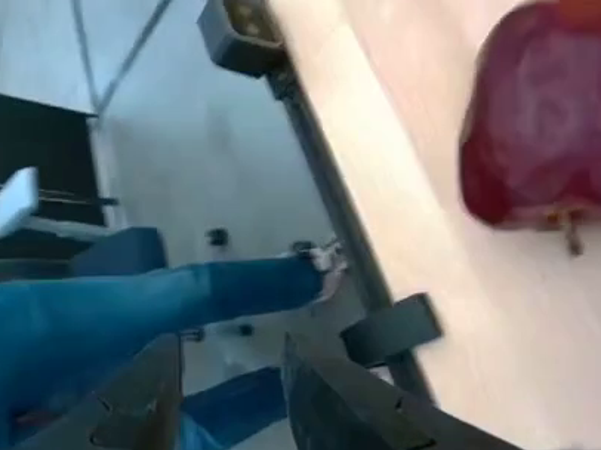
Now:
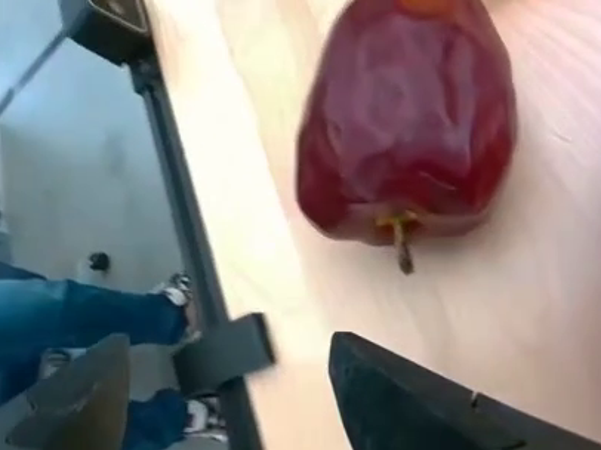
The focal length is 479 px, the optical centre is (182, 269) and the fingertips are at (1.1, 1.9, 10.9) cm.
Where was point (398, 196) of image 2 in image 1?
[567, 197]
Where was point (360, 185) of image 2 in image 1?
[528, 191]
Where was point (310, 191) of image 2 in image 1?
[476, 195]
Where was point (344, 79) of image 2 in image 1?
[506, 98]
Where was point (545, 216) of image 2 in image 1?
out of view
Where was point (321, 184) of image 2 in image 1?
[488, 190]
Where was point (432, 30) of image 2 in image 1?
[593, 47]
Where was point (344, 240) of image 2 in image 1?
[510, 230]
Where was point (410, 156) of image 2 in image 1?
[578, 164]
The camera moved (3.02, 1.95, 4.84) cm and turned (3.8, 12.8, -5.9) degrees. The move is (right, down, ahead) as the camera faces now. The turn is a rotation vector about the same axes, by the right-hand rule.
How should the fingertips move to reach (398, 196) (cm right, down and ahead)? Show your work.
Same point in image 1: (567, 197)
Lens distortion: small
Without the rotation = (567, 197) rotated by (-3.8, -12.8, 5.9) degrees = (417, 266)
Parallax in y = 266 - 196 = 70 px
Pixels from centre = 266 - 269 = -3 px
Depth = (focal length * move down - pixels from centre * move ahead) / parallax = (479 * 1.95 - (-3) * 4.84) / 70 = (934.05 - (-14.52)) / 70 = 948.57 / 70 = 13.6 cm
Right of the camera = (x - centre x) * depth / focal length = (398 - 182) * 13.6 / 479 = 6.1 cm
Down from the camera = (y - centre y) * depth / focal length = (196 - 269) * 13.6 / 479 = -2.1 cm
Offset = (right, down, depth) - fingertips = (6.1, -2.1, 13.6) - (1.1, 1.9, 10.9) = (5.0, -4.0, 2.7) cm
Is that point where the fingertips would close? no
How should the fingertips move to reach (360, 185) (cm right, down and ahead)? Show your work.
Same point in image 1: (528, 191)
Lens distortion: small
Without the rotation = (528, 191) rotated by (-3.8, -12.8, 5.9) degrees = (388, 257)
Parallax in y = 257 - 185 = 72 px
Pixels from centre = 257 - 269 = -12 px
Depth = (focal length * move down - pixels from centre * move ahead) / parallax = (479 * 1.95 - (-12) * 4.84) / 72 = (934.05 - (-58.08)) / 72 = 992.13 / 72 = 13.8 cm
Right of the camera = (x - centre x) * depth / focal length = (360 - 182) * 13.8 / 479 = 5.1 cm
Down from the camera = (y - centre y) * depth / focal length = (185 - 269) * 13.8 / 479 = -2.4 cm
Offset = (right, down, depth) - fingertips = (5.1, -2.4, 13.8) - (1.1, 1.9, 10.9) = (4.0, -4.3, 2.9) cm
Is that point where the fingertips would close? no
